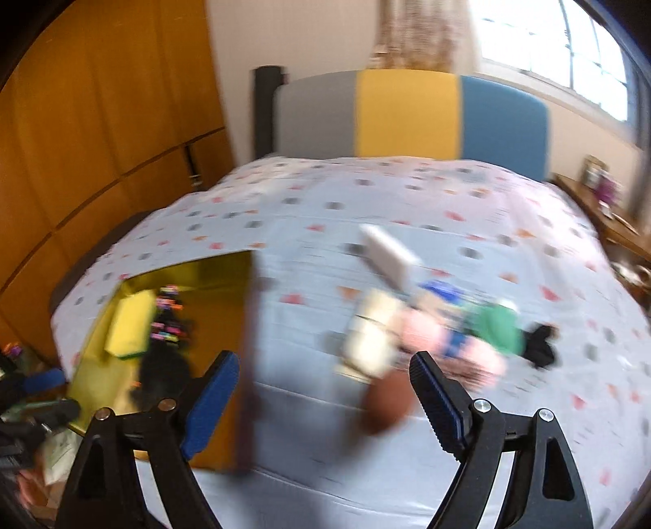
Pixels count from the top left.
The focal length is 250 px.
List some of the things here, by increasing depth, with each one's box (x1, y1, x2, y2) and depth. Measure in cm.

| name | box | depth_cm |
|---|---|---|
| brown oval object | [361, 368, 417, 435] | 18.7 |
| pink plush toy | [401, 308, 506, 391] | 20.0 |
| black fuzzy object | [131, 339, 191, 411] | 22.4 |
| green plush toy | [469, 300, 524, 356] | 23.2 |
| yellow sponge | [105, 290, 156, 359] | 27.0 |
| gold cardboard box | [68, 251, 258, 472] | 35.2 |

